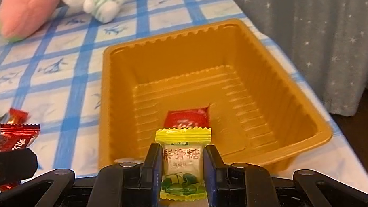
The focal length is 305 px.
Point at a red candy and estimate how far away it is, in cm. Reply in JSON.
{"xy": [186, 117], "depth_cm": 34.2}
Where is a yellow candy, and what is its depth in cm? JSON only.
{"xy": [183, 164], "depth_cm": 13.5}
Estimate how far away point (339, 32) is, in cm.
107.4
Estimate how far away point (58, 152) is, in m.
0.37
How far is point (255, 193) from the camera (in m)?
0.08
